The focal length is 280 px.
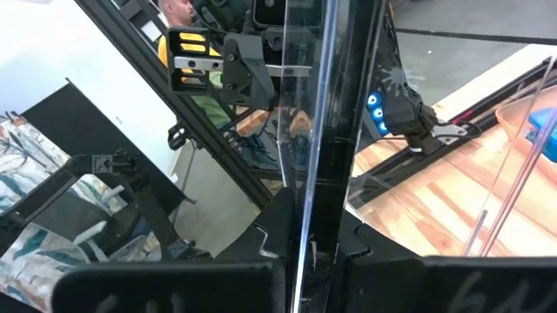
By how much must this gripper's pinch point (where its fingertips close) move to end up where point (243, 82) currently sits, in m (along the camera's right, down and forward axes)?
(-0.038, -0.077, 0.121)

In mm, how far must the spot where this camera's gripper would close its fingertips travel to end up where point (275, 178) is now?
490

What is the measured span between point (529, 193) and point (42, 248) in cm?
280.2

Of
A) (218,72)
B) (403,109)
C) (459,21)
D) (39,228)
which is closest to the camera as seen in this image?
(218,72)

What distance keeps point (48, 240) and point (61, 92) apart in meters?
1.36

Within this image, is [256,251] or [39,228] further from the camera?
[39,228]

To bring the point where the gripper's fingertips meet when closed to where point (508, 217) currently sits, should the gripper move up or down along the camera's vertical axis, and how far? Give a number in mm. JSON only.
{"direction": "down", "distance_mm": 85}

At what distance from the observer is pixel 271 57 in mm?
247

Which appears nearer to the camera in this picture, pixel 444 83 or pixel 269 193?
pixel 269 193

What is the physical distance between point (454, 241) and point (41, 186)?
728 mm

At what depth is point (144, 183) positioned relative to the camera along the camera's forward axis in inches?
24.17

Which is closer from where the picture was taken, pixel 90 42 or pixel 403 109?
pixel 403 109

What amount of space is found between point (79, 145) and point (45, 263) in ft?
3.52

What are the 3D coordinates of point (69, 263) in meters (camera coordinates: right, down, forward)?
(-1.640, 0.869, 2.217)

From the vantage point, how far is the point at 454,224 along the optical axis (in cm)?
49.5

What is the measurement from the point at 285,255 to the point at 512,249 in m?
0.51

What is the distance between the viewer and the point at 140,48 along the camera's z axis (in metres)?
0.46

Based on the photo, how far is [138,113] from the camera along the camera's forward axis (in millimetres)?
3409

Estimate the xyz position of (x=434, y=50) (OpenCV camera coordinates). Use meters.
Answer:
(1.524, -0.997, 2.723)

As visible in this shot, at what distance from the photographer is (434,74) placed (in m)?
2.43

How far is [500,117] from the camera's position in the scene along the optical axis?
53.7 centimetres

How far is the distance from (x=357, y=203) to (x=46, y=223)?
236.6cm

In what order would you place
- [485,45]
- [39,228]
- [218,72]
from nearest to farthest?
[218,72], [39,228], [485,45]

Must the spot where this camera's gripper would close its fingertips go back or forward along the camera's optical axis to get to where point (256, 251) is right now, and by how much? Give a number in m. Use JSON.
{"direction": "back", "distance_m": 0.048}

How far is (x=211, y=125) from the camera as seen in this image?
21.02 inches

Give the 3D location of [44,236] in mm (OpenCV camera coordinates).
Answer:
(-1765, 633, 2135)

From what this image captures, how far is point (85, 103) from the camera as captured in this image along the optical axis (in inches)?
107.61
